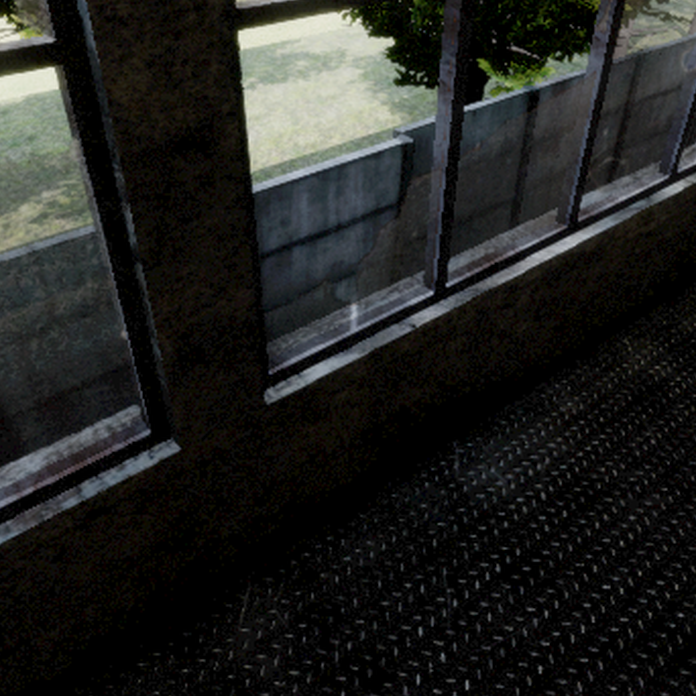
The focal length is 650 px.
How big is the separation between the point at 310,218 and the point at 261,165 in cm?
933

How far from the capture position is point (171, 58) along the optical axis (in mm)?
1504

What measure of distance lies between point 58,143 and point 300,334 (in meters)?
18.5

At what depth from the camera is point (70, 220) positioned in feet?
47.6

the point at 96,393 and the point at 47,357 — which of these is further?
the point at 96,393

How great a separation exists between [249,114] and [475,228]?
38.1 ft

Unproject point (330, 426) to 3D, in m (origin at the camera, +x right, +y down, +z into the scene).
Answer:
(-0.08, 0.31, 2.73)

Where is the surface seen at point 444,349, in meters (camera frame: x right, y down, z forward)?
(0.43, -0.01, 2.99)

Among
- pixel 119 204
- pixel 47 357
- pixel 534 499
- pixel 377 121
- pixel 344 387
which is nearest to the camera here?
pixel 119 204

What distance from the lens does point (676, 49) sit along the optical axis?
39.8ft

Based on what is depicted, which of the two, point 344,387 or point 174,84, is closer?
point 174,84

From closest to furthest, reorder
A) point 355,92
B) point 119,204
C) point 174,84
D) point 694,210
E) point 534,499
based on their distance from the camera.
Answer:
1. point 174,84
2. point 119,204
3. point 534,499
4. point 694,210
5. point 355,92

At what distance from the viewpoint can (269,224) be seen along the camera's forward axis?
783 cm

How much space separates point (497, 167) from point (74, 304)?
6.93m

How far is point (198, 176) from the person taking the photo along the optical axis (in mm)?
1724

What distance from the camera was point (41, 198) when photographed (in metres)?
15.4

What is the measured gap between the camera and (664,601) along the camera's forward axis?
9.40 feet

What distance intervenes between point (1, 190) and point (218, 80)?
16.9 metres

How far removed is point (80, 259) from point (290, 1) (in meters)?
5.70

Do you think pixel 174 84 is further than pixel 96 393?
No

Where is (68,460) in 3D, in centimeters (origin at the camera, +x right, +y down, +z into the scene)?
(-91, 36, 211)

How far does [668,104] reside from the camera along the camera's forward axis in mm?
12974

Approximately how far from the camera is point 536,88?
1008 cm
